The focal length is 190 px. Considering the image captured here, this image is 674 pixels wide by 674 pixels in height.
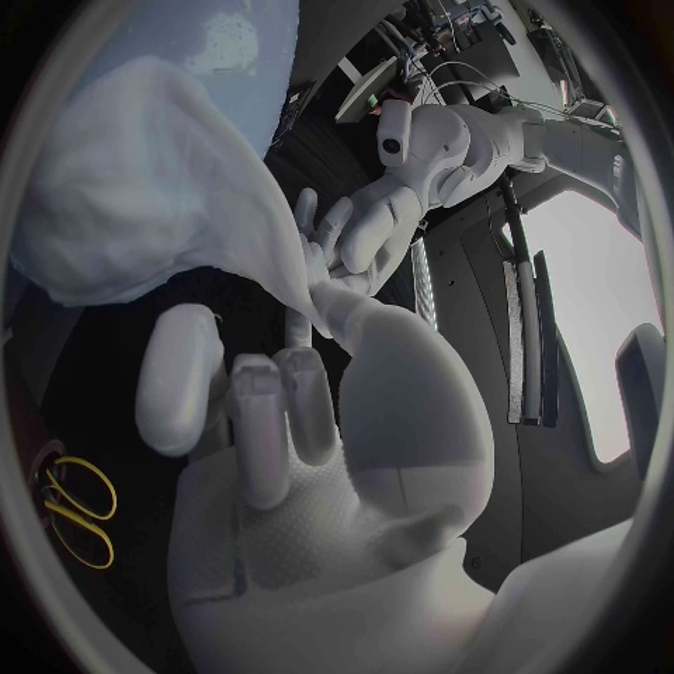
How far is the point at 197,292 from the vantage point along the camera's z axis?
495 millimetres

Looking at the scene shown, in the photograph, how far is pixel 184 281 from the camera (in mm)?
465

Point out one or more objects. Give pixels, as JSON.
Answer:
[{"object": "mask", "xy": [156, 183]}, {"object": "balloon", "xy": [246, 37]}, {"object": "scissors", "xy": [77, 514]}]

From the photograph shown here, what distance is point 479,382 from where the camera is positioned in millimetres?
1280
